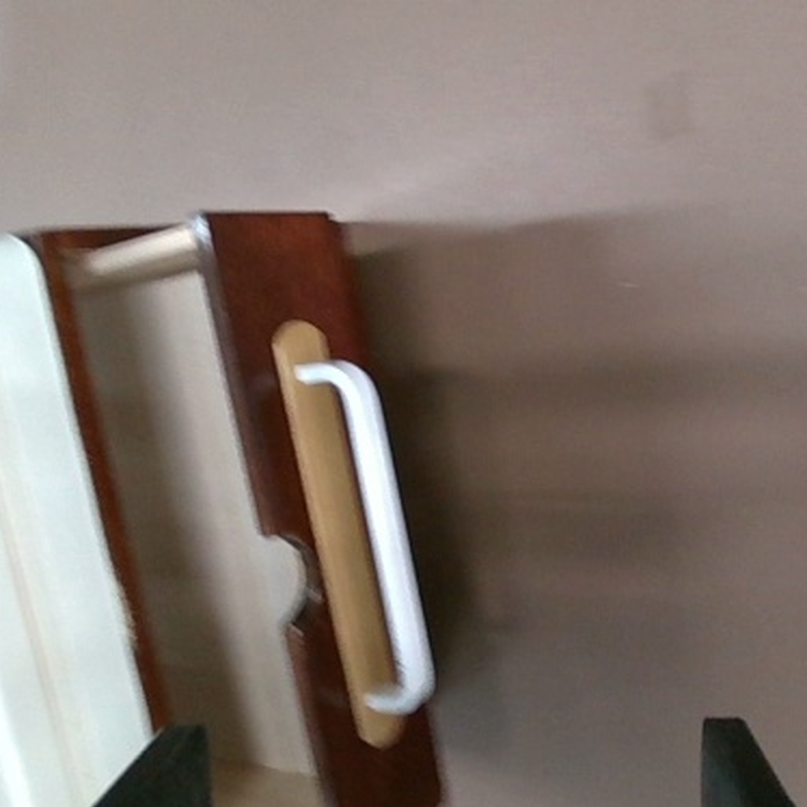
### What 3D move, in the hand's own frame, puts the fingertips on the handle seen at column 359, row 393 in inches?
2.1in to the left, then 1.2in up, then 8.6in forward.

